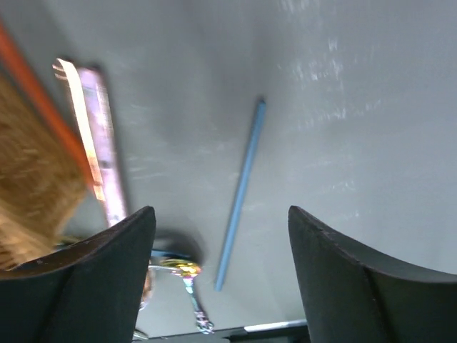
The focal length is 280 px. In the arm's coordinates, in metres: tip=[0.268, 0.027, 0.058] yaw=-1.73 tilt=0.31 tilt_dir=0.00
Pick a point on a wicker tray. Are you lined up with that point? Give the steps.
Wicker tray: at (41, 181)
Spot straight below the gripper: (225, 167)
Error right in the picture ≈ -0.100 m
Error up in the picture ≈ 0.010 m (measured in the arm's xy plane; from this camera angle, the point appears below the landing spot)
Picture right, in the arm's axes = (cos(yaw), sin(yaw)) = (cos(-1.73), sin(-1.73)) = (-0.159, -0.987)
Picture up, in the arm's axes = (-sin(yaw), cos(yaw)) = (0.987, -0.159)
Move = error right × picture right + error up × picture up = -0.100 × (-0.159, -0.987) + 0.010 × (0.987, -0.159) = (0.026, 0.097) m
Target = tip + move = (0.268, 0.027) + (0.026, 0.097) = (0.294, 0.124) m
Distance to move = √(0.026² + 0.097²) = 0.100 m
Lined up (within 0.02 m)? 0.100 ≥ 0.02, so no
